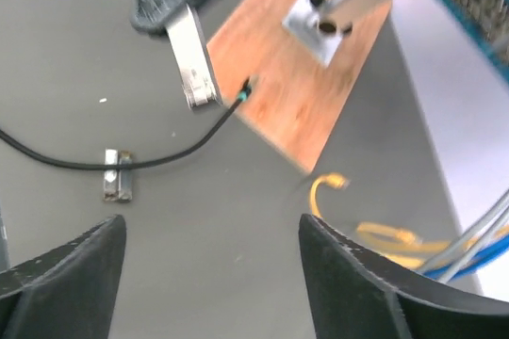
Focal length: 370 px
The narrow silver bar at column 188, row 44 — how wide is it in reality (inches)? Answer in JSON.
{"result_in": 0.6}
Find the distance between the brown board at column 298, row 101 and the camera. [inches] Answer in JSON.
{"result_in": 21.1}
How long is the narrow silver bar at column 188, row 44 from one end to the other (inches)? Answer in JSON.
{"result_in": 1.6}
